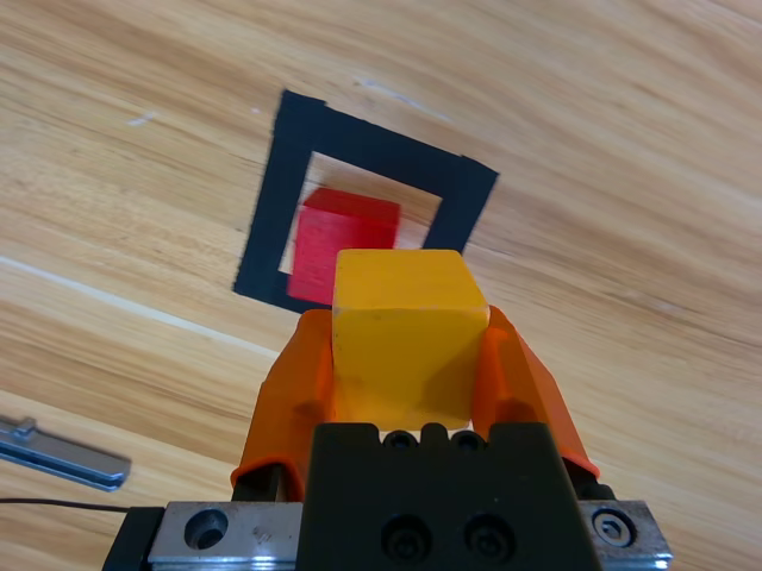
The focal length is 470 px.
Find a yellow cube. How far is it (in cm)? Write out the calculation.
Pixel: (411, 309)
Endpoints: (332, 340), (480, 340)
Size in the image = 480 - 332 = 148 px
Physical size ≈ 3.8 cm
Distance from the camera = focal length · physical size / size in the image = 470 · 3.8 / 148 = 12.1 cm
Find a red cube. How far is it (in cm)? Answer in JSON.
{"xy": [339, 220], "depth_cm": 18.3}
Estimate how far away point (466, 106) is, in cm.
20.0
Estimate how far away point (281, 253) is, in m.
0.234
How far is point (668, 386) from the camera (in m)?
0.249
